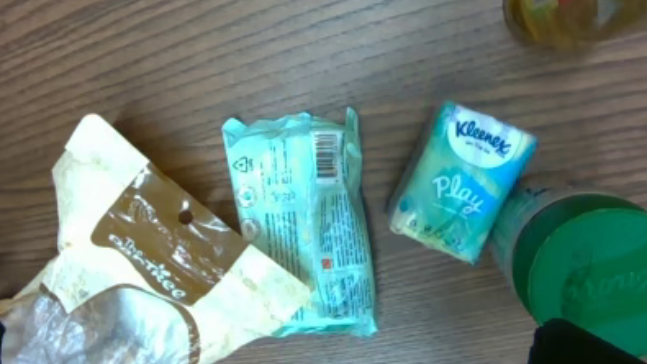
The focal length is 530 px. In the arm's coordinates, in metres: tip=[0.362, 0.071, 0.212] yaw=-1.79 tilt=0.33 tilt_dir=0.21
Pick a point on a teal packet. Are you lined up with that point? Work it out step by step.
Teal packet: pixel (295, 158)
Spot straight below the gripper: (331, 167)
Error right in the picture ~ -0.019 m
Error up in the picture ~ 0.004 m
Picture right, in the arm's axes = (cos(yaw), sin(yaw)) = (cos(-1.79), sin(-1.79)) = (-0.217, -0.976)
Picture up, in the arm's axes = (-sin(yaw), cos(yaw)) = (0.976, -0.217)
Move = error right * picture right + error up * picture up = -0.019 * (-0.217, -0.976) + 0.004 * (0.976, -0.217) = (0.008, 0.018) m
Goal = tip + move = (0.362, 0.071) + (0.008, 0.018) = (0.370, 0.089) m
Distance to move = sqrt(0.008**2 + 0.018**2) = 0.01970 m
Lined up (within 0.02 m)? 0.01970 < 0.02, so yes
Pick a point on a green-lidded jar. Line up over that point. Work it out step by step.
Green-lidded jar: pixel (598, 264)
Spot straight below the gripper: (331, 167)
Error right in the picture ~ 0.112 m
Error up in the picture ~ -0.026 m
Picture right, in the arm's axes = (cos(yaw), sin(yaw)) = (cos(-1.79), sin(-1.79)) = (-0.217, -0.976)
Picture up, in the arm's axes = (-sin(yaw), cos(yaw)) = (0.976, -0.217)
Move = error right * picture right + error up * picture up = 0.112 * (-0.217, -0.976) + (-0.026) * (0.976, -0.217) = (-0.050, -0.104) m
Goal = tip + move = (0.362, 0.071) + (-0.050, -0.104) = (0.312, -0.033) m
Distance to move = sqrt((-0.050)**2 + (-0.104)**2) = 0.115 m
Already lined up (within 0.02 m)? 0.115 >= 0.02, so no
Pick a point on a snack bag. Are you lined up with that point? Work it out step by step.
Snack bag: pixel (158, 292)
Spot straight below the gripper: (331, 167)
Error right in the picture ~ -0.096 m
Error up in the picture ~ -0.074 m
Picture right, in the arm's axes = (cos(yaw), sin(yaw)) = (cos(-1.79), sin(-1.79)) = (-0.217, -0.976)
Picture up, in the arm's axes = (-sin(yaw), cos(yaw)) = (0.976, -0.217)
Move = error right * picture right + error up * picture up = -0.096 * (-0.217, -0.976) + (-0.074) * (0.976, -0.217) = (-0.051, 0.110) m
Goal = tip + move = (0.362, 0.071) + (-0.051, 0.110) = (0.311, 0.181) m
Distance to move = sqrt((-0.051)**2 + 0.110**2) = 0.121 m
Lined up (within 0.02 m)? 0.121 >= 0.02, so no
